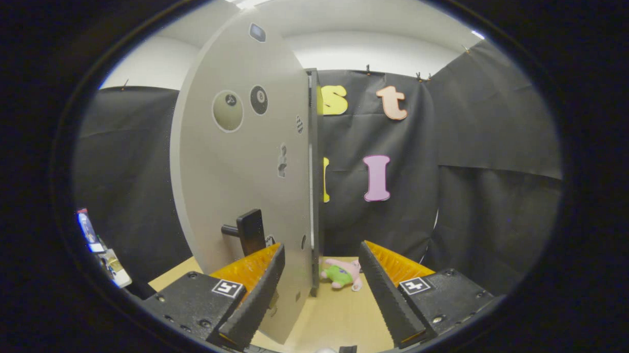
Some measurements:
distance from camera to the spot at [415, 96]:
839 millimeters
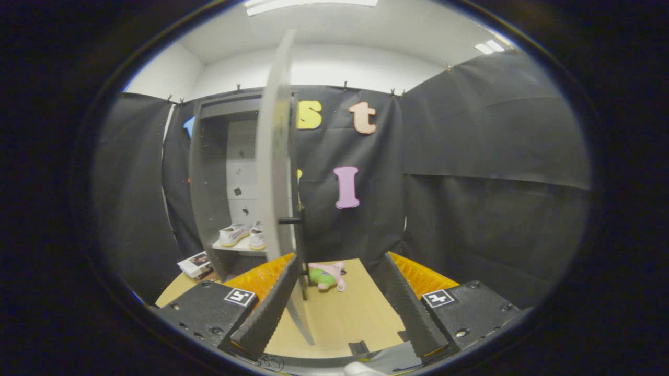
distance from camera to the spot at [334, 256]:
1168 millimeters
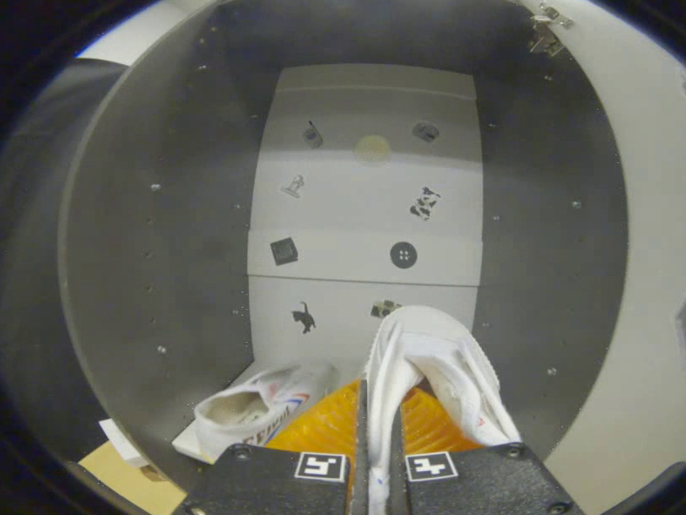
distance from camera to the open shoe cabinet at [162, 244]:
237 millimeters
